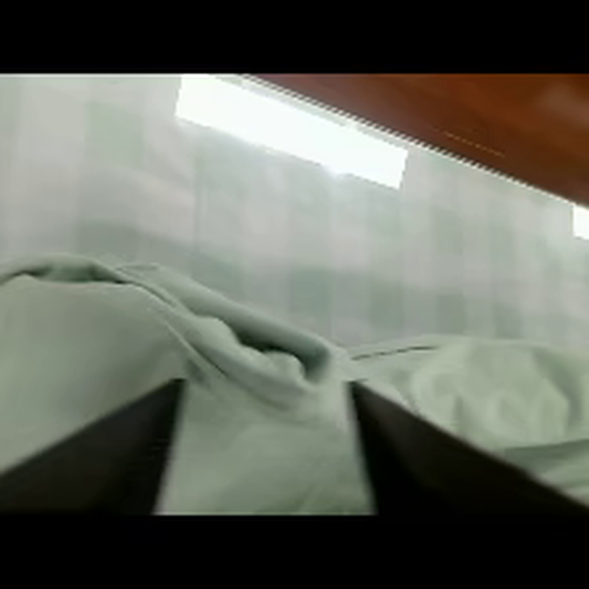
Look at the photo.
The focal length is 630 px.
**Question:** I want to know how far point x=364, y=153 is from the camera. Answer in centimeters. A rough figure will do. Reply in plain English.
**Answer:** Point x=364, y=153 sits 52 cm from the camera.

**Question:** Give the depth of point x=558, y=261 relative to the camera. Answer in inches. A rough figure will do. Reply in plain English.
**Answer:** In this image, the depth of point x=558, y=261 is roughly 26 in.

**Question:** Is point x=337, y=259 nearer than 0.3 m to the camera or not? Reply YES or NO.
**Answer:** NO

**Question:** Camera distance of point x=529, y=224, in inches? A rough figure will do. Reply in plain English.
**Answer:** The estimated depth of point x=529, y=224 from the camera is 25 in.

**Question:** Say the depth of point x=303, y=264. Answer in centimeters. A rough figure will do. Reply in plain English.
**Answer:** The camera sees point x=303, y=264 at a depth of 47 cm.

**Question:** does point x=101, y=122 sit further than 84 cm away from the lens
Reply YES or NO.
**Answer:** NO

